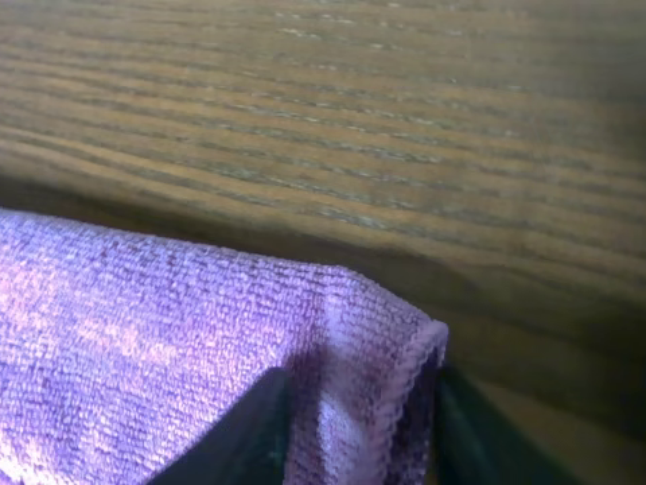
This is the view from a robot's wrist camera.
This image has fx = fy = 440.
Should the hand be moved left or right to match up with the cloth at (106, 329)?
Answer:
left
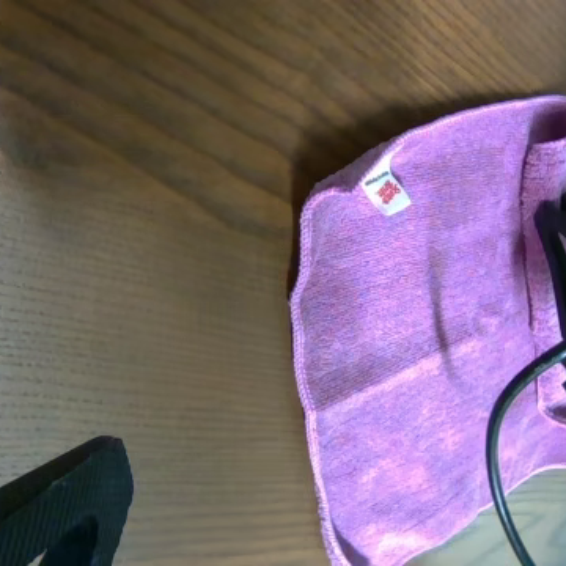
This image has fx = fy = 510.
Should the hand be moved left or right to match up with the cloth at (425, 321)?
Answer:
right
